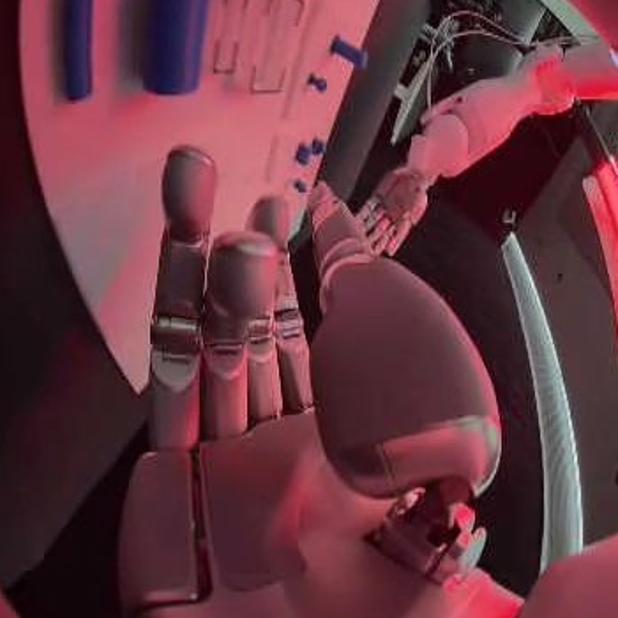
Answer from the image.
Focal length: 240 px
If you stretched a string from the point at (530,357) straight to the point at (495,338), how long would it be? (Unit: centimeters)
49.4 centimeters.
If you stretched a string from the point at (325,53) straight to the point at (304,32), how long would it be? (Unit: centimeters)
5.9 centimeters.
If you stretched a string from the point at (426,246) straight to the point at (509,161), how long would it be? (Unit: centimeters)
157.1 centimeters.
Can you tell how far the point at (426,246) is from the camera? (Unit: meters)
1.616 meters.
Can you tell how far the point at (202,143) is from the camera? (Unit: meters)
0.157 meters.
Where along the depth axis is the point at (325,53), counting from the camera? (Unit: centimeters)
21.0 centimeters.
